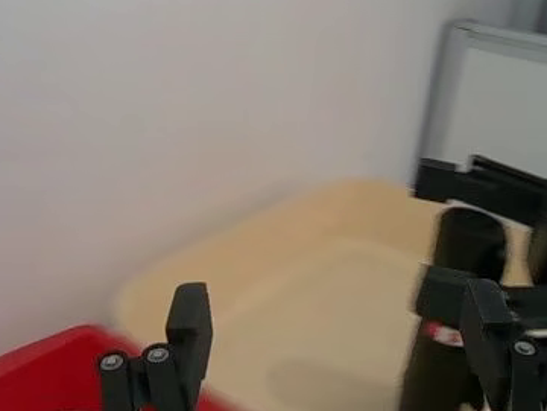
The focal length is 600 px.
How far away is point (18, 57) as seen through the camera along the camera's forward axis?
0.391m

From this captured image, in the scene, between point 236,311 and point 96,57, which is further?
point 236,311

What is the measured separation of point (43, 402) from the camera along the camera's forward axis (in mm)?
398

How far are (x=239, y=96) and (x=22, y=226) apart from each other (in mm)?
228

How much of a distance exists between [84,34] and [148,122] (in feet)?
0.300

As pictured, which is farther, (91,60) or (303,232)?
(303,232)

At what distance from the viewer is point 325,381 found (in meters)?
0.493

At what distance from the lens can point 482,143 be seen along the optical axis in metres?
0.787

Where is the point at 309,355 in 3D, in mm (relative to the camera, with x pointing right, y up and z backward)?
(32, -133, -523)

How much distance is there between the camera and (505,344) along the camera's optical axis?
147 millimetres

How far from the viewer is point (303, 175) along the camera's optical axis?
70.3cm

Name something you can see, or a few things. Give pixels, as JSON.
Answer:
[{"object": "bag", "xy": [444, 366]}]

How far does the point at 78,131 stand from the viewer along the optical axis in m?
0.445

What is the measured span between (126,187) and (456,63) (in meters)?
0.496

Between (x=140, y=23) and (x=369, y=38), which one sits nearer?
(x=140, y=23)

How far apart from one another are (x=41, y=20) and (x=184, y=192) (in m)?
0.202

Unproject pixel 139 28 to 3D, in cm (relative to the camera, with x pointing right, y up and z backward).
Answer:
(-9.6, 12.8, -45.4)

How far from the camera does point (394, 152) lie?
855mm
